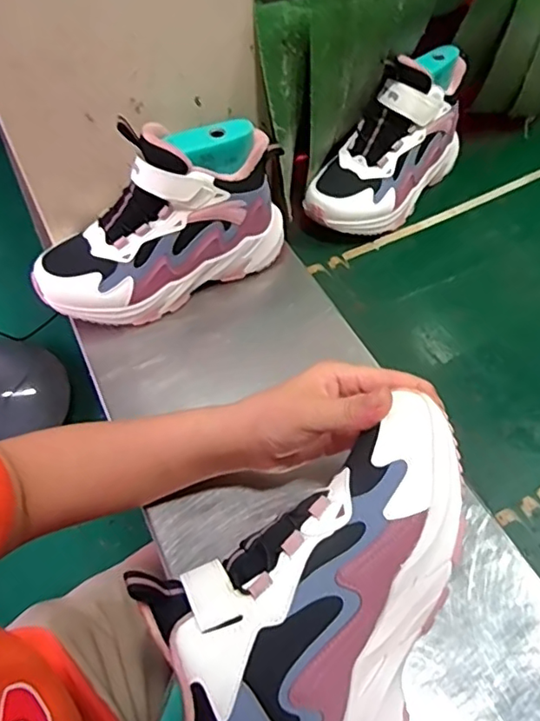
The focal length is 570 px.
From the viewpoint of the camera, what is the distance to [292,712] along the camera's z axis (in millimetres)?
273

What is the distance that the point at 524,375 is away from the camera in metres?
0.547

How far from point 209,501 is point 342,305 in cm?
26.2

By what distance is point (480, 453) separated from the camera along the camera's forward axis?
498mm

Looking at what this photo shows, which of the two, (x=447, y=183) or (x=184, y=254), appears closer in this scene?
(x=184, y=254)

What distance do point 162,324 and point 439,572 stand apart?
0.352 meters

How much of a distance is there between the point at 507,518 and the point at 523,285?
269 millimetres

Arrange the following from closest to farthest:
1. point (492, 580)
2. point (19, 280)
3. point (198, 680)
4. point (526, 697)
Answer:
point (198, 680) → point (526, 697) → point (492, 580) → point (19, 280)

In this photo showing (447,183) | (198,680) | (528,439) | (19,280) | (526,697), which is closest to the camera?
(198,680)

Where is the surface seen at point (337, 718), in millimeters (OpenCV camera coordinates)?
(33, 175, 277)

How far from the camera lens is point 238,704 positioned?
0.270 meters

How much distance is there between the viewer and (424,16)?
0.571 metres

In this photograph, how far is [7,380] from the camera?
1418 mm

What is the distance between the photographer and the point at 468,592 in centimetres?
39.7

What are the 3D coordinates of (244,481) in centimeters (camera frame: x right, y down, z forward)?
(-2.0, 9.6, 45.0)

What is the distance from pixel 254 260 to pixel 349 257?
12.4 cm

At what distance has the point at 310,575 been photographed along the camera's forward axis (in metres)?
0.293

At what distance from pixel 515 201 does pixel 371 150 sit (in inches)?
7.97

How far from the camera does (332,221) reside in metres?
0.620

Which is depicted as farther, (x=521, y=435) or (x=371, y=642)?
(x=521, y=435)

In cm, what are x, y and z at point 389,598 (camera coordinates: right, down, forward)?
(6.3, 12.5, 29.9)

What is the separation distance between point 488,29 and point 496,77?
7.9 centimetres

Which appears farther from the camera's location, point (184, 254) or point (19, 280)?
point (19, 280)
